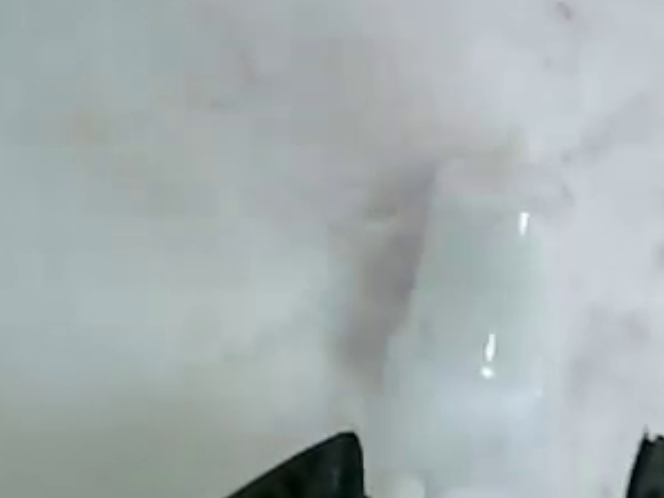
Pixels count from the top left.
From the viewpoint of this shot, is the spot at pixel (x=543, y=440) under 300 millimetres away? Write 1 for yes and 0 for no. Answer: 1
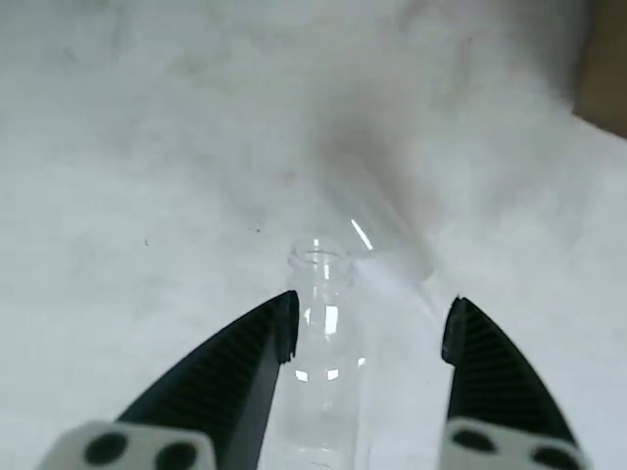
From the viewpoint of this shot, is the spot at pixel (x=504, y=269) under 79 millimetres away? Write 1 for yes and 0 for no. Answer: 0
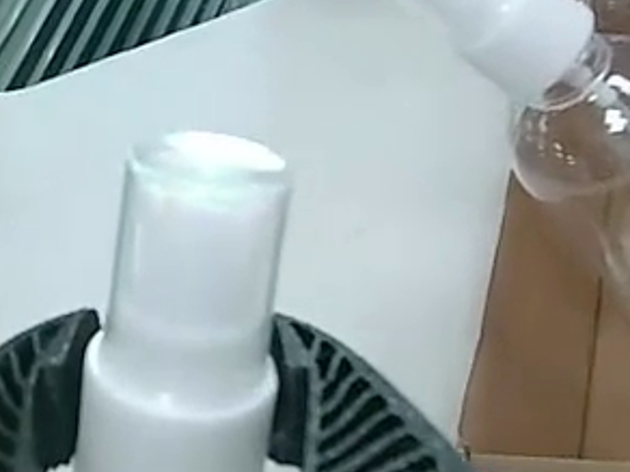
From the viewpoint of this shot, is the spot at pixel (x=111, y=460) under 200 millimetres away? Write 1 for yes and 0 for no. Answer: 1
